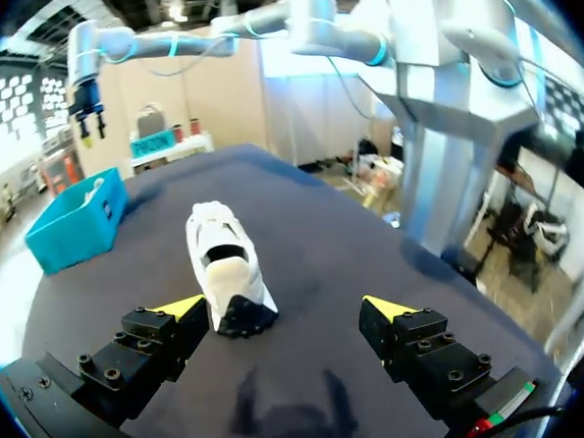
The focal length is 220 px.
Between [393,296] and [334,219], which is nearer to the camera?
[393,296]

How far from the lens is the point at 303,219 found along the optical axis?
0.494 metres

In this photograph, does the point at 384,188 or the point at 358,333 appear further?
the point at 384,188

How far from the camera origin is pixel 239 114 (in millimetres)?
2052

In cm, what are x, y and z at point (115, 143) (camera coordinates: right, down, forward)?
(-202.3, -87.7, 174.8)

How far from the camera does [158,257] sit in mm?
395

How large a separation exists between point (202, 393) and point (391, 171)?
2433 mm

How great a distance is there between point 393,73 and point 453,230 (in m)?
0.559

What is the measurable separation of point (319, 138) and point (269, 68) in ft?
3.802

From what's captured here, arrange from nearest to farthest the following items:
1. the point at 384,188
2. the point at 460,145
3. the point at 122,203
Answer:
1. the point at 460,145
2. the point at 122,203
3. the point at 384,188

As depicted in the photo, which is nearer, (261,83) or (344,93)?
(261,83)

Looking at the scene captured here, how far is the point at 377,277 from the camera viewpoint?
1.110 feet

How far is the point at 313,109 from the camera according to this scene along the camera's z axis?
2358 millimetres

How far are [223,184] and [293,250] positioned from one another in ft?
1.299

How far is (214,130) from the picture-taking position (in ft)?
6.791

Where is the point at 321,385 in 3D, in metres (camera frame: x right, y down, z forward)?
(0.037, 0.198, 0.199)

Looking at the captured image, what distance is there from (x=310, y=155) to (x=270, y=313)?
8.574 feet

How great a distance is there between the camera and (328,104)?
2371 millimetres

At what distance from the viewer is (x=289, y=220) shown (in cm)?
49.3

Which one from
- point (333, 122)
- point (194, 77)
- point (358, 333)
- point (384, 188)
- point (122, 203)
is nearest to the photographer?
point (358, 333)

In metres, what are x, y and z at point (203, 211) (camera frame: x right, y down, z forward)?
(-0.152, -0.013, 0.349)

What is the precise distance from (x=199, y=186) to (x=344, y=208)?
0.480 metres

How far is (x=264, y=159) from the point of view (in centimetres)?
87.5
